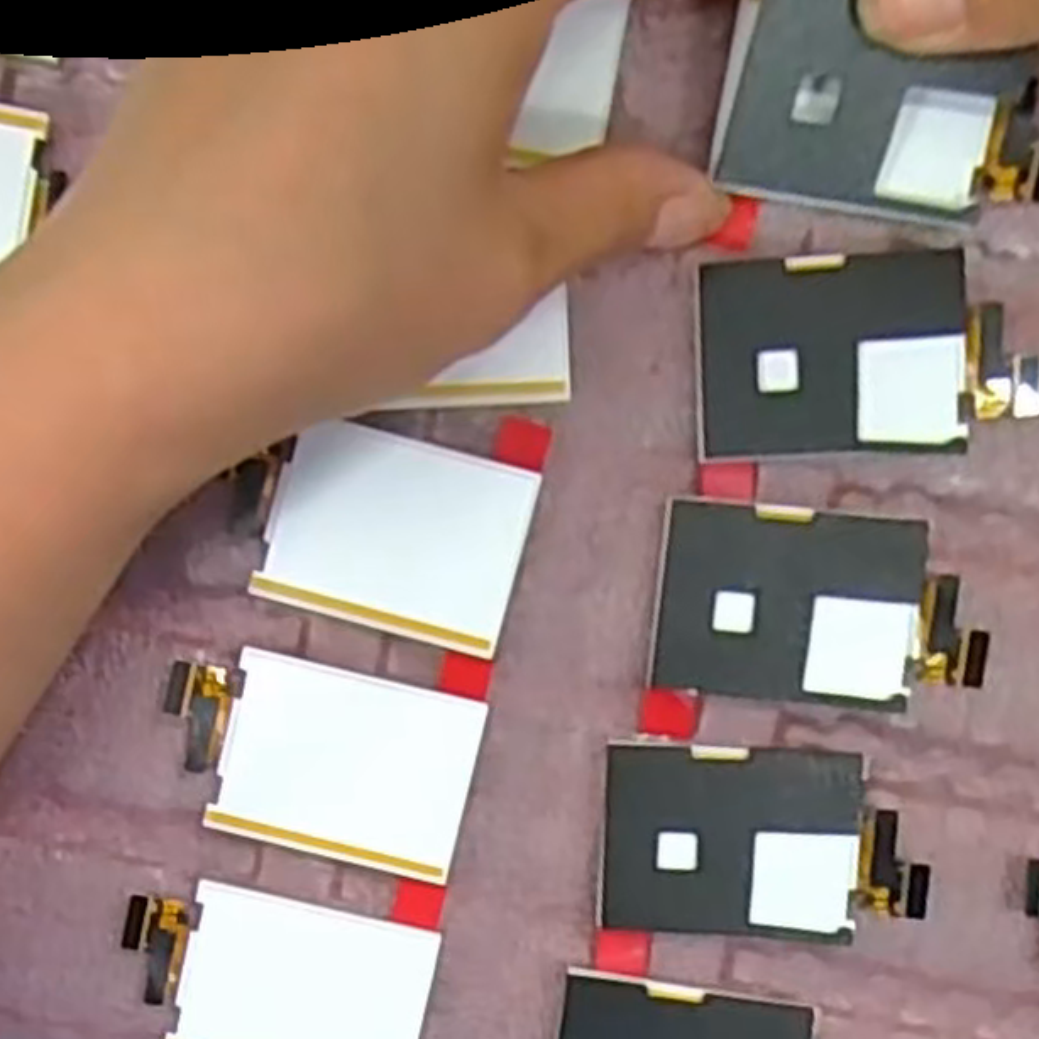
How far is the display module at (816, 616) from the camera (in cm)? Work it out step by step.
Edge pixels: (656, 601), (987, 633)
True span ≈ 6.1 cm
Span in the image = √((987 - 656)² + (633 - 601)²) = 333 px
Focal length ≈ 1230 px
Depth = focal length × true span / span in the image = 1230 × 6.1 / 333 = 22.5 cm
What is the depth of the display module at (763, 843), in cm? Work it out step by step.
Edge pixels: (601, 851), (930, 870)
True span ≈ 6.1 cm
Span in the image = √((930 - 601)² + (870 - 851)²) = 330 px
Depth = focal length × true span / span in the image = 1230 × 6.1 / 330 = 22.7 cm
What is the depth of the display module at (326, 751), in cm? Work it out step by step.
Edge pixels: (163, 704), (473, 777)
True span ≈ 6.0 cm
Span in the image = √((473 - 163)² + (777 - 704)²) = 318 px
Depth = focal length × true span / span in the image = 1230 × 6.0 / 318 = 23.2 cm
